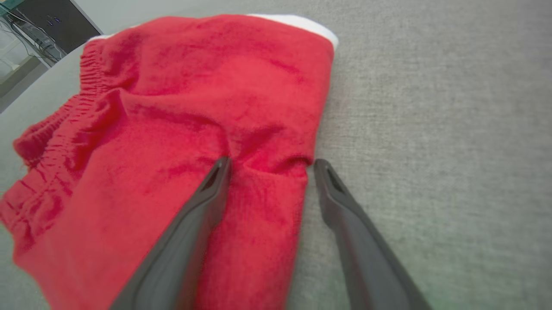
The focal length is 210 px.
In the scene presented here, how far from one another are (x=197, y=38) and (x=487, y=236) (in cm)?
15.2

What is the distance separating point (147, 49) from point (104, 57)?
2.7 centimetres

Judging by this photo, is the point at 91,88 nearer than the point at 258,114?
No

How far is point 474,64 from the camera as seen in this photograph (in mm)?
106

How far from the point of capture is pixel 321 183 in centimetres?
9.0

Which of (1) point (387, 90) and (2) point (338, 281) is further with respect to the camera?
(1) point (387, 90)

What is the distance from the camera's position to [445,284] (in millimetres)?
66

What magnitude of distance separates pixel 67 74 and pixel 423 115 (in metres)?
0.448

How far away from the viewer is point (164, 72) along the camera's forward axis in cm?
11.5

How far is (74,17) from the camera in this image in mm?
1553

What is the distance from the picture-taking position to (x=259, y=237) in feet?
0.279

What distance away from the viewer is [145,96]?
4.48 inches

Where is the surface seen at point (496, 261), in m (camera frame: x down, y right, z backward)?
(0.036, 0.073, -0.065)

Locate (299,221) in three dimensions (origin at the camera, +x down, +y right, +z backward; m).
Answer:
(0.029, 0.010, -0.088)

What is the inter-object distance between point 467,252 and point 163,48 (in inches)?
6.36

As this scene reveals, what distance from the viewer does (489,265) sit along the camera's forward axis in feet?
0.212

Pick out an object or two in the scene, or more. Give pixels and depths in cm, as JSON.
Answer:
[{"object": "folded red shorts", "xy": [194, 108], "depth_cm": 10.5}]

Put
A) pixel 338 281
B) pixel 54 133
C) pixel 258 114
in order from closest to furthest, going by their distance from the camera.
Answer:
1. pixel 338 281
2. pixel 258 114
3. pixel 54 133
